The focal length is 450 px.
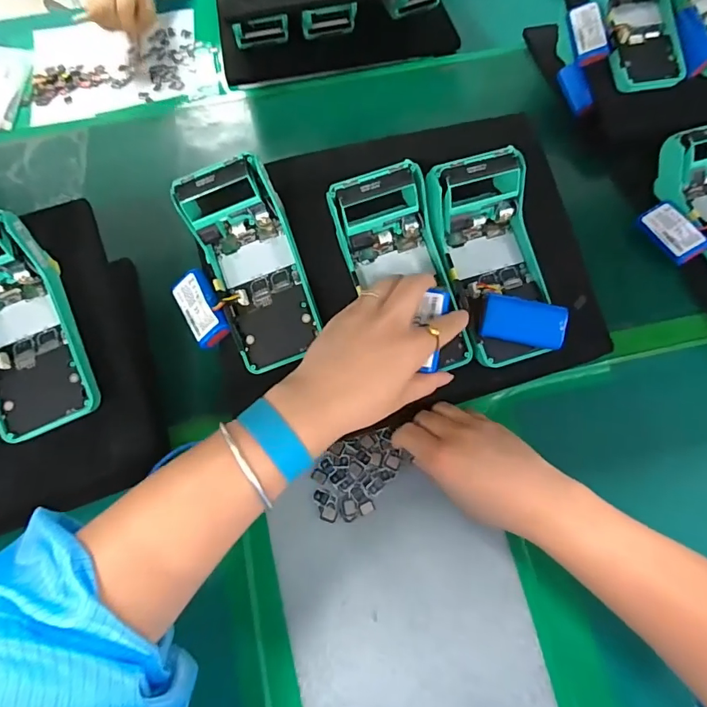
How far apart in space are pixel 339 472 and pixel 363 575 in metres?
0.085

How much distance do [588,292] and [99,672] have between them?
0.432m

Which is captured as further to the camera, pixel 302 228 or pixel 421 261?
pixel 302 228

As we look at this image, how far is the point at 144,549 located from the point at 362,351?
0.169 metres

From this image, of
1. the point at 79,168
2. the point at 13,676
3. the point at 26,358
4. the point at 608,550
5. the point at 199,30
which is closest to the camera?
the point at 13,676

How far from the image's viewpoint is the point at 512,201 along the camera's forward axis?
377 mm

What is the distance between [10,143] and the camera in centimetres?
59.1

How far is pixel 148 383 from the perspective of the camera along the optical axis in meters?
0.395

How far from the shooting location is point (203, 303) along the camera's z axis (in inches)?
15.49

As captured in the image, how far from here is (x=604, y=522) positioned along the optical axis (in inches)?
11.59

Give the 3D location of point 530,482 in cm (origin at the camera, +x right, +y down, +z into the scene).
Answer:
(12.6, 9.1, 31.8)

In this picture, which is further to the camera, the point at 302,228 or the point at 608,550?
the point at 302,228

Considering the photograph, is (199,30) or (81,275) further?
(199,30)

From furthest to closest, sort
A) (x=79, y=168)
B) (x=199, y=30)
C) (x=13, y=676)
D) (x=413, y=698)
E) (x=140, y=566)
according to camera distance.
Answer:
(x=199, y=30) > (x=79, y=168) > (x=413, y=698) > (x=140, y=566) > (x=13, y=676)

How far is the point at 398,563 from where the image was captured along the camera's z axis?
1.242 feet

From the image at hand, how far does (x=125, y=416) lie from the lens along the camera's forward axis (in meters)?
0.378

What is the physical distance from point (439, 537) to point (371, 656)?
103 mm

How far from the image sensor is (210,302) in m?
0.391

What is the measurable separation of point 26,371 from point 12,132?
0.442 metres

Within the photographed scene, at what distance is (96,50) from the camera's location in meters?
0.685

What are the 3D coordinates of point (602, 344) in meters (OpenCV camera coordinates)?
(0.228, -0.008, 0.409)

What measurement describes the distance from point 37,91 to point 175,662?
757 mm

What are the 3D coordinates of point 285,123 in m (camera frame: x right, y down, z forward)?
(-0.092, -0.311, 0.604)
